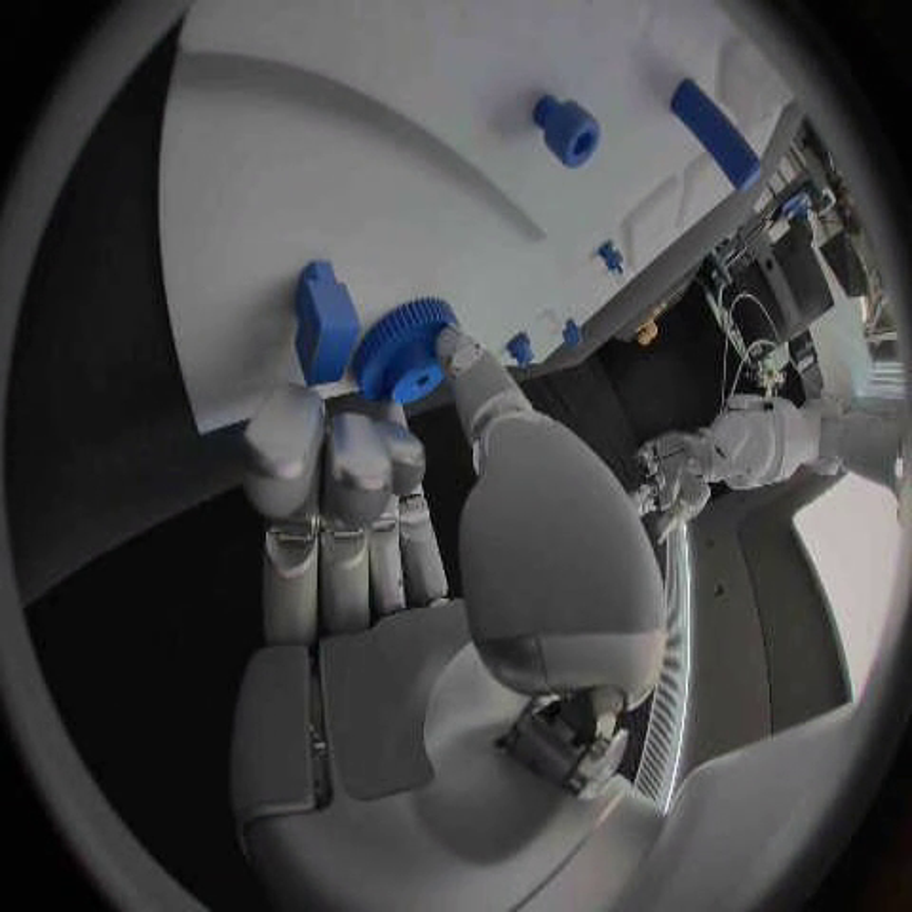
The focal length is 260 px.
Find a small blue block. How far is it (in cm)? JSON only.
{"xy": [325, 316], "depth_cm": 6.0}
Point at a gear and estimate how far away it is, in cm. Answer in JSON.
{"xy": [401, 346], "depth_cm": 11.3}
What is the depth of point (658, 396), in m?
2.044
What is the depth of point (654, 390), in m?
2.063
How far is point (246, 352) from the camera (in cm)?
7.4
